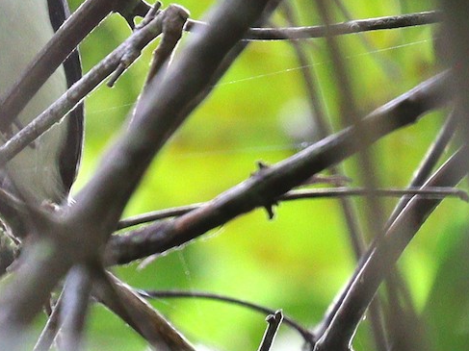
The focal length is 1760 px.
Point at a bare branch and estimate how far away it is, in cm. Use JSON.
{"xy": [180, 89], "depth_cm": 35.7}
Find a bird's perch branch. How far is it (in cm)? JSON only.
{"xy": [107, 4], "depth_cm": 46.9}
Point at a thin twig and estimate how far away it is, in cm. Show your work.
Position in the image: (301, 194)
Endpoints: (118, 222), (465, 190)
Size in pixels = √((465 − 118)² + (222 − 190)²) = 348 px
Physical size ≈ 9.3 cm
Depth = focal length × physical size ÷ size in pixels = 1760 × 9.3 ÷ 348 = 47.0 cm
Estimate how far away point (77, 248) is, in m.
0.342
